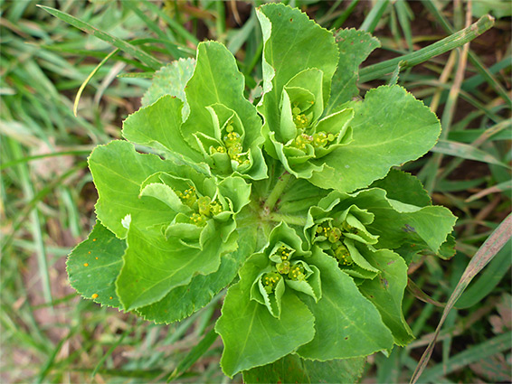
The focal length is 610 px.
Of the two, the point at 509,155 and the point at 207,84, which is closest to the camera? the point at 207,84
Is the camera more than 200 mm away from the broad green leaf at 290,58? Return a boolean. false
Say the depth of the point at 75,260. ~101 mm
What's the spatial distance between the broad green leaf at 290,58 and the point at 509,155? ~71 mm
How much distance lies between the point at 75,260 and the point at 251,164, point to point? ~33 mm
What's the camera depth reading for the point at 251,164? ~96 mm
